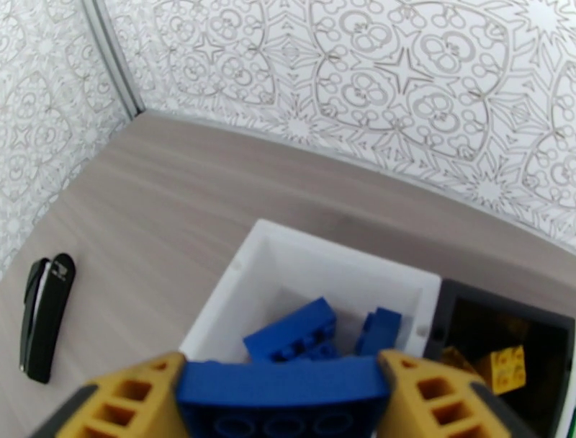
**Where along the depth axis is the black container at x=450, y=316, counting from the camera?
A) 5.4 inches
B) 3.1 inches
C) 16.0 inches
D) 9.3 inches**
A

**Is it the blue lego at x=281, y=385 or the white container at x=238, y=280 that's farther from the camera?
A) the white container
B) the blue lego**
A

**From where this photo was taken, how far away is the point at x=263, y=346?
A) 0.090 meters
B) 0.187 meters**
B

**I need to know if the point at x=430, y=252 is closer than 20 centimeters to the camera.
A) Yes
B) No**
B

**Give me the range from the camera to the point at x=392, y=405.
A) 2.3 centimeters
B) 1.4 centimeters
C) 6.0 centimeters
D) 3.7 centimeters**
C

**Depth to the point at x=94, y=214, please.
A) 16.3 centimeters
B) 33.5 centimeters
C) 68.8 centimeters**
B

